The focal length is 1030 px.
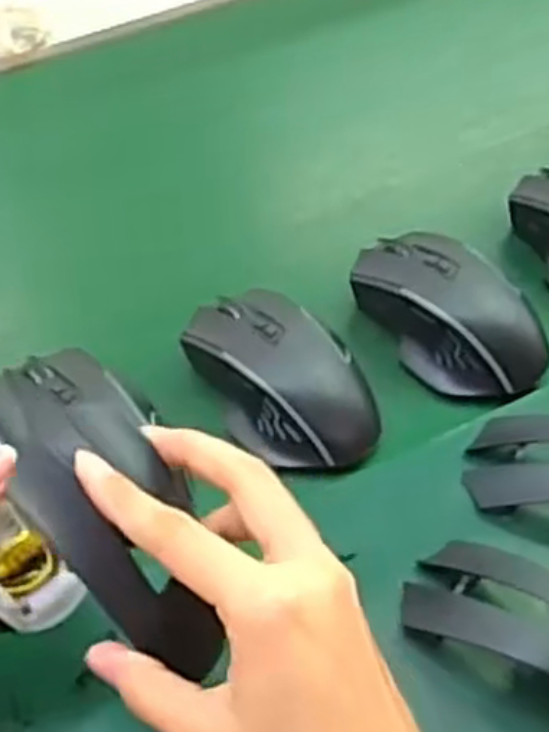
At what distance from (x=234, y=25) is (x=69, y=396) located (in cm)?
42.3

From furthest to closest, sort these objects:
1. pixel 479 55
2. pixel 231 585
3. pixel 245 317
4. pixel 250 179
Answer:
pixel 250 179 → pixel 479 55 → pixel 245 317 → pixel 231 585

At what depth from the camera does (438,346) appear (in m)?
0.541

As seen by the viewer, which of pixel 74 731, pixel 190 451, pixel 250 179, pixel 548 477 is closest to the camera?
pixel 190 451

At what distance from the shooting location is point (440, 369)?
543mm

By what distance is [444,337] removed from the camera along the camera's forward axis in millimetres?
538

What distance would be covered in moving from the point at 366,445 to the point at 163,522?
203 millimetres

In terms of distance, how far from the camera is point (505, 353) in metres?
0.531

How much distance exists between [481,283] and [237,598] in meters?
0.289

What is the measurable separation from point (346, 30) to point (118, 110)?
0.193 metres

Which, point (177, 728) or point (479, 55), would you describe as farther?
point (479, 55)

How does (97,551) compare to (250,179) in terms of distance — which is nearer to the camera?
(97,551)

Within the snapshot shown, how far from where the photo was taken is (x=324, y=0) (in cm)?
79.4

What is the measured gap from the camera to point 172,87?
0.843 metres

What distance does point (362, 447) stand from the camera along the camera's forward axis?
1.666ft

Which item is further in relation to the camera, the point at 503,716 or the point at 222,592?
the point at 503,716

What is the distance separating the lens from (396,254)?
0.566 metres

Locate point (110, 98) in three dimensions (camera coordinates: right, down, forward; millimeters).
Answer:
(-131, -210, 851)

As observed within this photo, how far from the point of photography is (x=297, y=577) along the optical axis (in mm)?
306

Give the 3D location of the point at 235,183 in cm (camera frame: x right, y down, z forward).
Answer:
(-3.2, -14.7, 86.7)

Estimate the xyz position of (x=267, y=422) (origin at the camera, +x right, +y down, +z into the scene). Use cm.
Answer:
(-0.4, 2.8, 50.7)

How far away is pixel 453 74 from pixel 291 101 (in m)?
0.130

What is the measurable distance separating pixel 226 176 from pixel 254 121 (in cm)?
5.0
